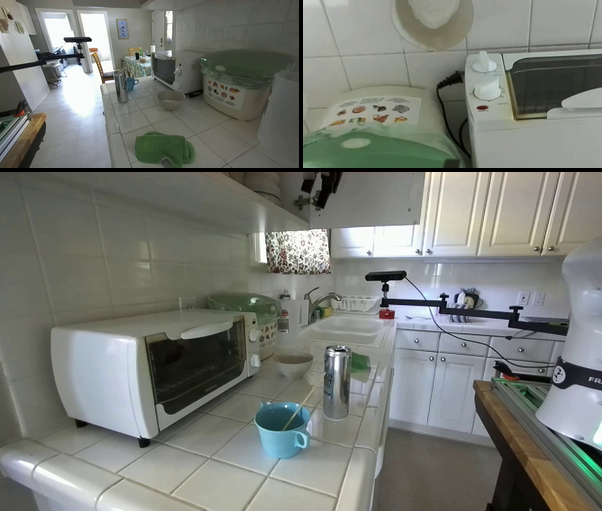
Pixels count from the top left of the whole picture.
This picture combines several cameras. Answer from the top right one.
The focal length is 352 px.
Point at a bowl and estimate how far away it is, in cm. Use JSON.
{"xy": [465, 12], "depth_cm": 52.7}
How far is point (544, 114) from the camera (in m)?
0.480
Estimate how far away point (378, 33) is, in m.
0.590
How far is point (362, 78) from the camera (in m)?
0.639
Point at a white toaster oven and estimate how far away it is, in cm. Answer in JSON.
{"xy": [589, 161], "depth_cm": 53.3}
